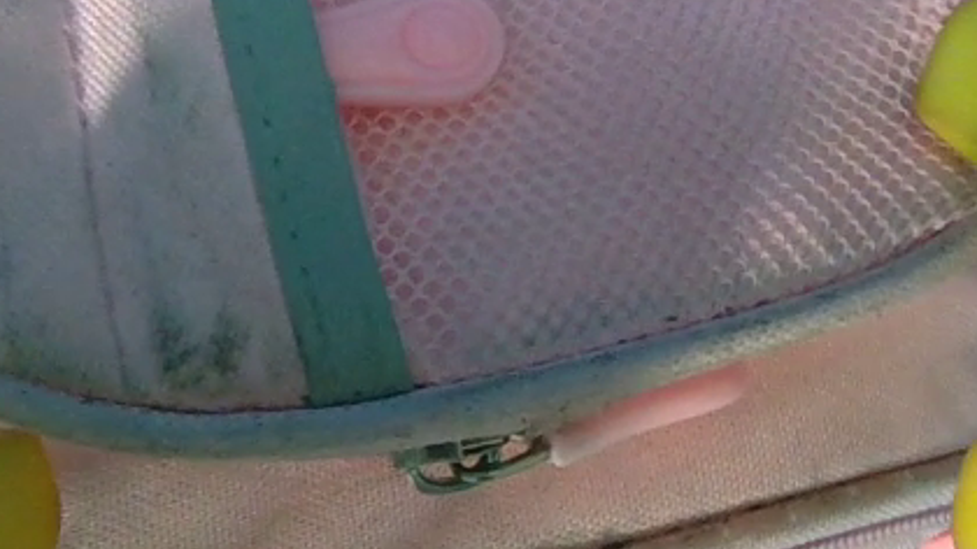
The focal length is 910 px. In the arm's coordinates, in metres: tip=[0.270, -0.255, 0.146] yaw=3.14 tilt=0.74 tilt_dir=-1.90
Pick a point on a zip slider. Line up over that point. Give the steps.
Zip slider: pixel (475, 466)
Going straight down, the gripper lands at: (487, 480)
Gap right in the image ~ -0.001 m
Gap up in the image ~ 0.002 m
Image right, in the arm's axes = (cos(yaw), sin(yaw)) = (cos(3.14), sin(3.14)) = (-1.000, 0.002)
Image up, in the arm's axes = (-sin(yaw), cos(yaw)) = (-0.002, -1.000)
Move = gap right * image right + gap up * image up = -0.001 * (-1.000, 0.002) + 0.002 * (-0.002, -1.000) = (0.001, -0.002) m
Goal = tip + move = (0.270, -0.255) + (0.001, -0.002) = (0.271, -0.257) m
Distance to move = sqrt(0.001**2 + (-0.002)**2) = 0.002 m
Lined up to begin with (within 0.02 m)? 0.002 < 0.02, so yes
